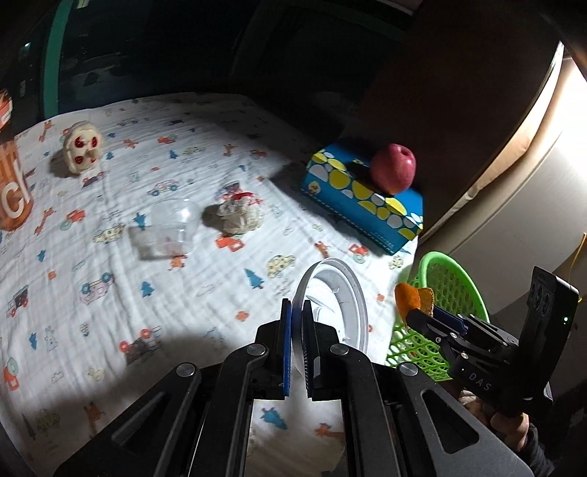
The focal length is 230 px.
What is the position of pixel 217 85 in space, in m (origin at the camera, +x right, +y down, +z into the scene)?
(-0.253, -0.549, 0.580)

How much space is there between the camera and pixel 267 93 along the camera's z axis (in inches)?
25.09

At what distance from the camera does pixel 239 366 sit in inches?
2.59

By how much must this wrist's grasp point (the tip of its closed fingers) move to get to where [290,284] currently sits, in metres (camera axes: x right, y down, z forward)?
(-0.003, 0.010, 0.156)

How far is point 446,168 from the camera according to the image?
379mm

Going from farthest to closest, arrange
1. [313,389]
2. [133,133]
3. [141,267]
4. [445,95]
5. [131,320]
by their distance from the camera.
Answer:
[133,133], [445,95], [141,267], [131,320], [313,389]

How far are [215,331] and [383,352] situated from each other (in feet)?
0.709

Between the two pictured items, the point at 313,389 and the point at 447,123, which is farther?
the point at 447,123

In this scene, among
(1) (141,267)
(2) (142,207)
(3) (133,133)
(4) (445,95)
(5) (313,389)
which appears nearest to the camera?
(5) (313,389)

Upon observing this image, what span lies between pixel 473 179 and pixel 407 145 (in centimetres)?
16.8

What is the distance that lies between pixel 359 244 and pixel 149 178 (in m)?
0.371

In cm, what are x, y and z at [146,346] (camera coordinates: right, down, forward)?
(-14.5, 9.6, 17.5)

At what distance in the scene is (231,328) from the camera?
0.225m

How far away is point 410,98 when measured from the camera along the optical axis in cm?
34.4

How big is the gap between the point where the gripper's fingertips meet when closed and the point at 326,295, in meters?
0.048

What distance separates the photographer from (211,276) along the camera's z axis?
0.252m

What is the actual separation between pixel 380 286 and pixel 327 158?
228mm

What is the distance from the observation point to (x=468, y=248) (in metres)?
0.615

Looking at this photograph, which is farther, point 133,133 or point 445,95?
point 133,133

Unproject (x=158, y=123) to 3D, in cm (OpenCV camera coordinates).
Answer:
(-31.3, -29.3, 39.7)

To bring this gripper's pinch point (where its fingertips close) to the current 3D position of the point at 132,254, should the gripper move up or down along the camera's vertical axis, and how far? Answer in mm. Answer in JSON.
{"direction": "up", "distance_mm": 30}

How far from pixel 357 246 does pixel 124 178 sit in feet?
1.346

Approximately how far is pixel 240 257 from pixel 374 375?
242 millimetres

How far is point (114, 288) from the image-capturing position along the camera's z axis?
0.623ft

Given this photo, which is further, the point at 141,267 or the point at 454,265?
the point at 454,265

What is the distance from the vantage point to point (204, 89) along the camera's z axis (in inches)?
21.75

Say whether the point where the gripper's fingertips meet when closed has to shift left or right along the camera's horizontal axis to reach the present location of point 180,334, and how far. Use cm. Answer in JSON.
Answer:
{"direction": "left", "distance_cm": 11.4}
